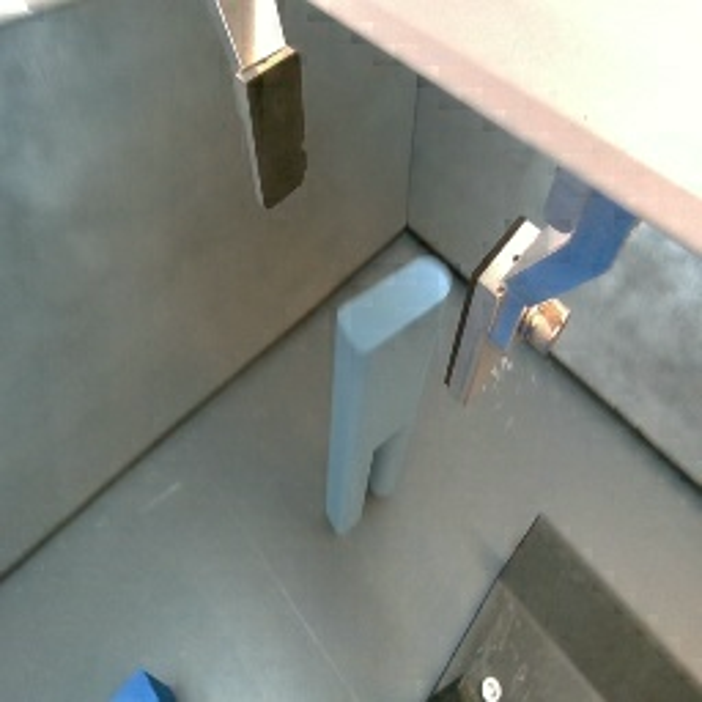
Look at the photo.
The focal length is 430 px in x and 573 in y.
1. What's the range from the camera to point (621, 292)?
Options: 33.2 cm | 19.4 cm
33.2 cm
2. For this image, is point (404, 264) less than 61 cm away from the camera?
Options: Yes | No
Yes
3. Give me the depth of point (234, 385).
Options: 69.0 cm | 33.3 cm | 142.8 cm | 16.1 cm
33.3 cm
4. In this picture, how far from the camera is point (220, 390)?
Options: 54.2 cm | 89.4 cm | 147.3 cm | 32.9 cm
32.9 cm
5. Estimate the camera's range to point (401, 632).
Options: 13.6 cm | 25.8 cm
25.8 cm
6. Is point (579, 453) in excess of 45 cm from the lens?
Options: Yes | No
No
